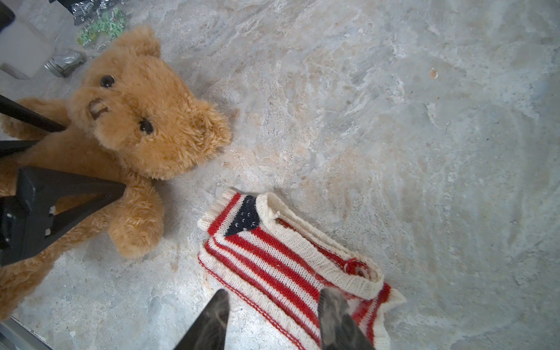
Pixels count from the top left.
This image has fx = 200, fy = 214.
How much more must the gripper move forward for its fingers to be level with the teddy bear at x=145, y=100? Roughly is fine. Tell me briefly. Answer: 14 centimeters more.
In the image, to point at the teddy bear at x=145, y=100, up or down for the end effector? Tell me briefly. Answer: It's up.
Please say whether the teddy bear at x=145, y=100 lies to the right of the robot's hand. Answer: no
